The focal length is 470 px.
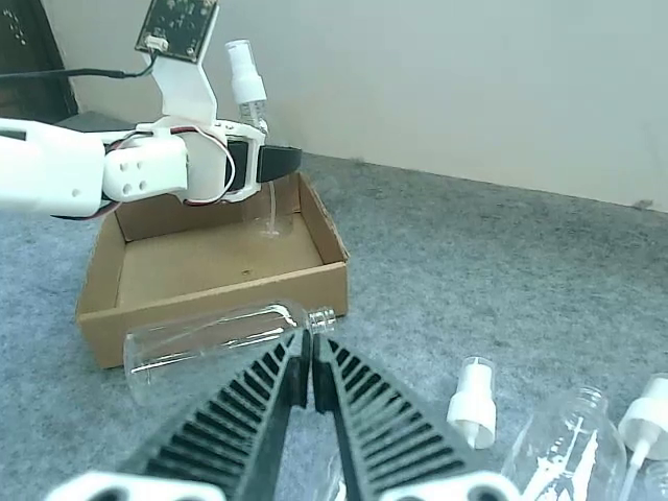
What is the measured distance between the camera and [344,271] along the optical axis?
0.924 feet

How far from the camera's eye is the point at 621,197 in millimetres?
405

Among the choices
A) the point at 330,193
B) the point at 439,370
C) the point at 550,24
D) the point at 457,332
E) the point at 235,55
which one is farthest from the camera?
the point at 330,193

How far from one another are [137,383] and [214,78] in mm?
396

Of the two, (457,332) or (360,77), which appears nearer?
(457,332)

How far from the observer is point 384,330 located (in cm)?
29.2

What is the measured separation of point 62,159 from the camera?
195 mm

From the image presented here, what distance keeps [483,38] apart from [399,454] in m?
0.387

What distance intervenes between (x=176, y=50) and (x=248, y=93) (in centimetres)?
8.2

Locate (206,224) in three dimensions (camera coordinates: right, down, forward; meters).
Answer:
(-0.118, -0.022, 0.397)

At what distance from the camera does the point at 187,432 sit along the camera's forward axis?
0.088 meters

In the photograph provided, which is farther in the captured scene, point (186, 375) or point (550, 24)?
point (550, 24)

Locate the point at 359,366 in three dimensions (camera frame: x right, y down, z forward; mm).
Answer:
(3, 27, 111)

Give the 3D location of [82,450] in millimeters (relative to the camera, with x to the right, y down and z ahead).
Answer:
(-129, 98, 232)

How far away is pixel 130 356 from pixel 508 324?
222mm

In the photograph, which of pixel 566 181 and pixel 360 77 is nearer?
pixel 566 181

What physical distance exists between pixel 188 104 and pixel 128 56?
406 millimetres

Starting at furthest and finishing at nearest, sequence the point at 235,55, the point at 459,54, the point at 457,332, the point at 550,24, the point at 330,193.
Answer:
the point at 330,193, the point at 459,54, the point at 550,24, the point at 235,55, the point at 457,332

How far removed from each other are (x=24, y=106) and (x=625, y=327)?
73.4 cm

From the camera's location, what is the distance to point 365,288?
1.072 feet

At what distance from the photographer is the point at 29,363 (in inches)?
11.07

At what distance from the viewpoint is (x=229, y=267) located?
0.351 m

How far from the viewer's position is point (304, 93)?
1.641 feet
